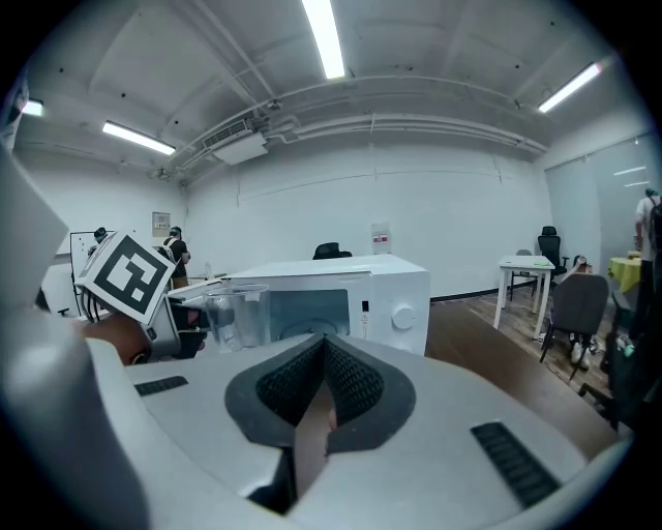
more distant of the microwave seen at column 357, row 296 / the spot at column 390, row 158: The spot at column 390, row 158.
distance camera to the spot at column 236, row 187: 9.0 ft.
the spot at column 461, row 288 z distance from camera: 7.0 ft.
